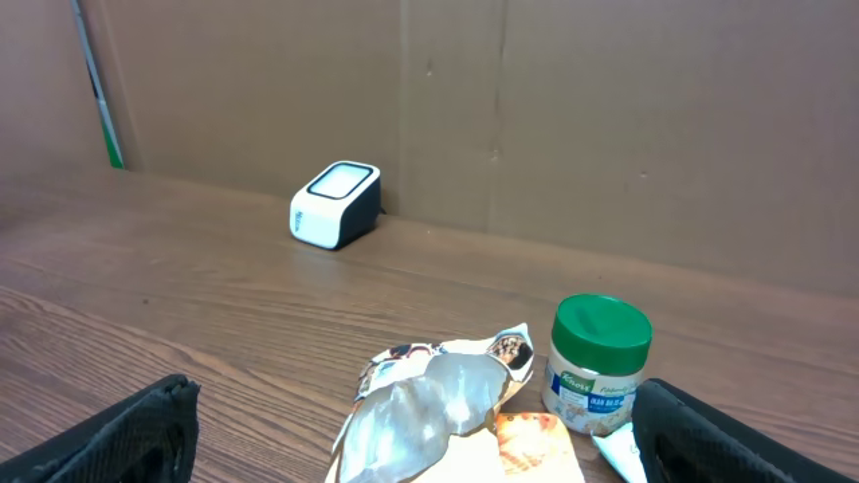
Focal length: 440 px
Suppose the image is mirrored top-to-bottom; is the scanner then positioned higher in it than the jar? no
Towing the jar and the scanner away from the lens together, is the jar the trailing one? yes
Cropping away the lower part of the picture bit by bit, which of the jar or the scanner is the last to remain? the scanner
Which way should a virtual pan shift the view, left or right, so that the jar drifts toward the edge? left
Does a rightward nudge carry the jar toward the centre or away from the centre of the image? away from the centre
Subtracting the camera distance of the silver pouch from that of the scanner, is the result negative or positive? positive
